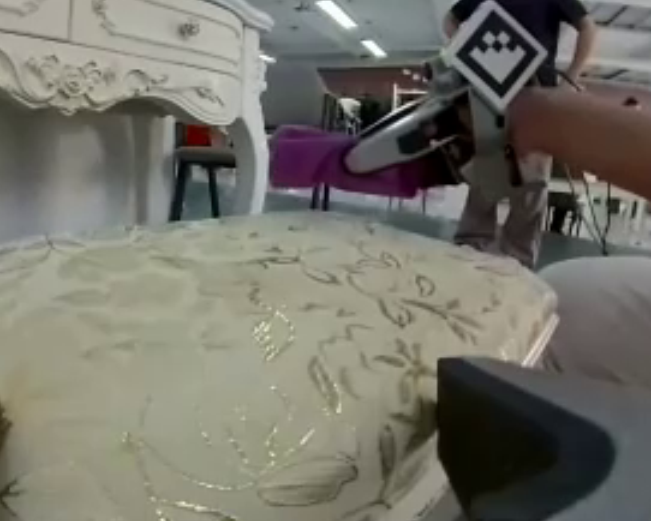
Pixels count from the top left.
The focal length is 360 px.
I want to know how far the spot at (522, 128) is from the camera. Answer: 30.2 cm, roughly.
Between the spot at (118, 42) and the spot at (524, 181), what's the distance? Answer: About 51.3 cm.
What distance is the spot at (402, 121) from the camera at? Answer: That's 30.2 cm.
nearer the camera? the spot at (92, 18) or the spot at (34, 10) Answer: The spot at (34, 10), it seems.
Does the spot at (524, 181) or the spot at (251, 145) sit farther from the camera? Answer: The spot at (251, 145) lies farther out.
How much distance lies between the spot at (92, 18) and the spot at (402, 121), point to point? Answer: About 40.4 cm.
